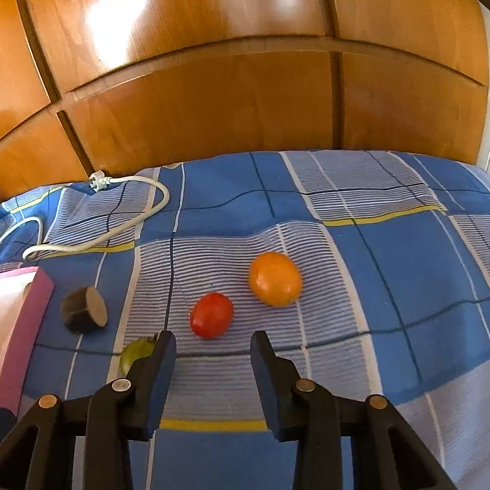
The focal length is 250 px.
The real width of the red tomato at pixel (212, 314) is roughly 1.0in.
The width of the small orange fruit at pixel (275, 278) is 1.4in.
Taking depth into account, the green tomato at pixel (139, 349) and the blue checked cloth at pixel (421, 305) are 7.7in apart.
